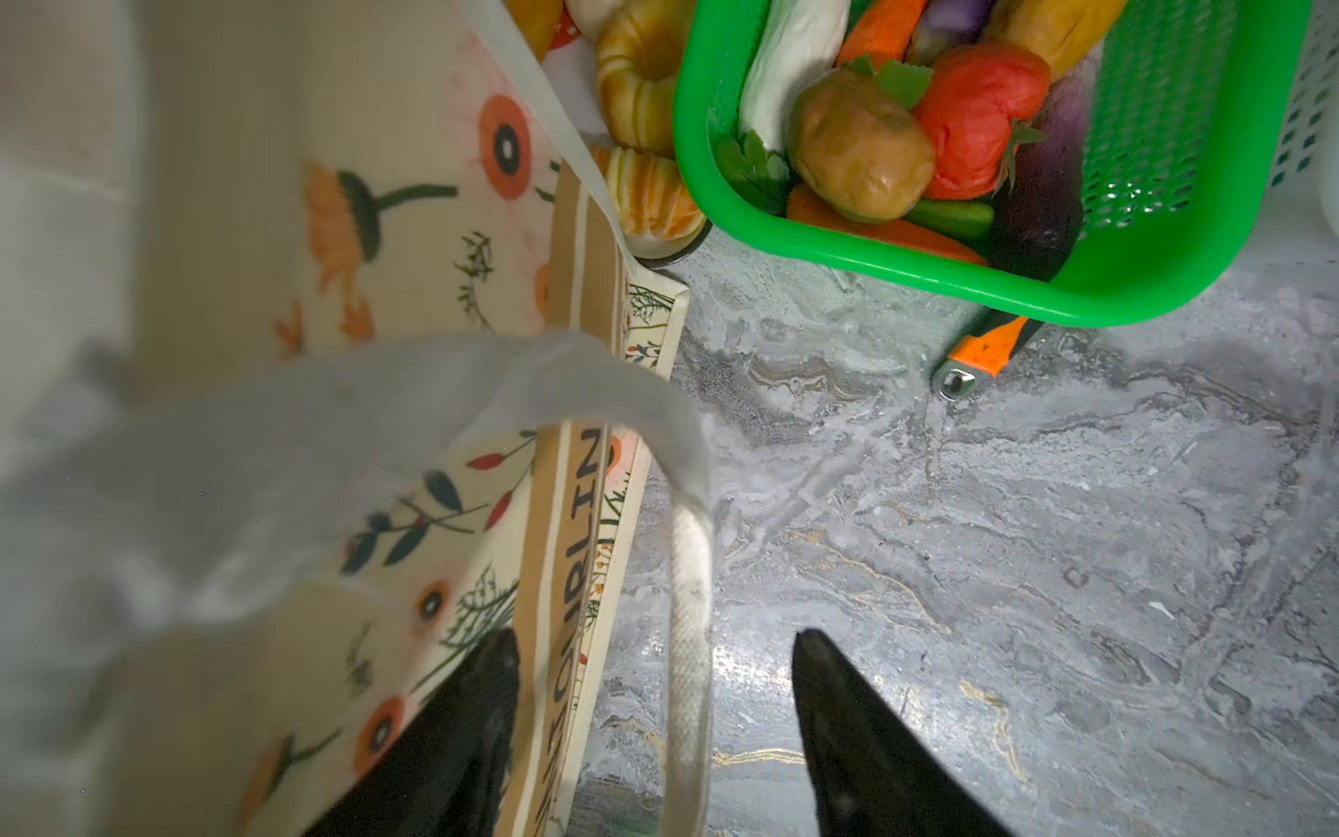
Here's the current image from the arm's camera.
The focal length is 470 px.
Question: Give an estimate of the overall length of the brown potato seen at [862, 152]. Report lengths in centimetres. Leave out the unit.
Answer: 8.1

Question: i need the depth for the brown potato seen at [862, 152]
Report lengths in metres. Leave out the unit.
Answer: 0.236

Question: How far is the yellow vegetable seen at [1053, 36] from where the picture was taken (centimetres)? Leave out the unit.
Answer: 25.3

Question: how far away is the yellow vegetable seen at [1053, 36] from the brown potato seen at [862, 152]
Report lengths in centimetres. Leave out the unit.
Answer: 13.1

